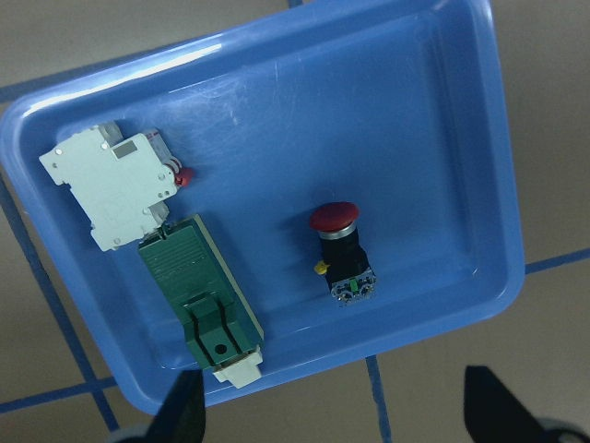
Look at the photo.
How far is the red-capped button from the fingertips along the camera's axes (x right, y down, z forward)? Express x, y, z in inches as the signed offset from the fingertips to it.
[0.8, -1.4, 6.1]

